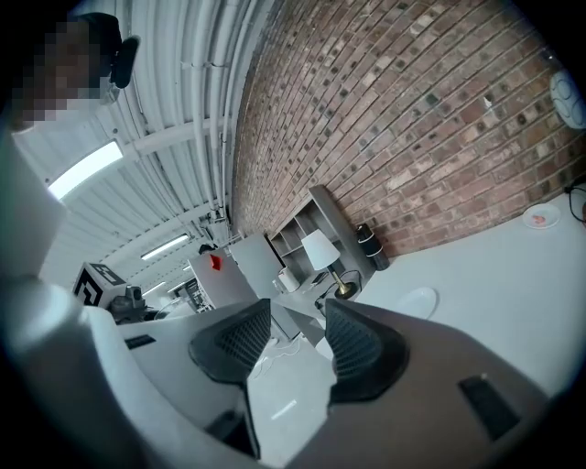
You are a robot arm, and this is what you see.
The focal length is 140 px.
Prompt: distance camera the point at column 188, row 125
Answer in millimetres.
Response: 1043 millimetres.

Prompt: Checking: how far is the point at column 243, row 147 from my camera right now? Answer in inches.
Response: 54.7 inches.

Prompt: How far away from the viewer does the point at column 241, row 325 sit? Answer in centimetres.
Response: 6.7 centimetres.

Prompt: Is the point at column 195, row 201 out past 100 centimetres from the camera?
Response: Yes.

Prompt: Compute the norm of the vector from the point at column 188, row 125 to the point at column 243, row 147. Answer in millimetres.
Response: 680 millimetres.

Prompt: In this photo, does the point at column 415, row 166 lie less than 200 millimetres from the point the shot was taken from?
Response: No.

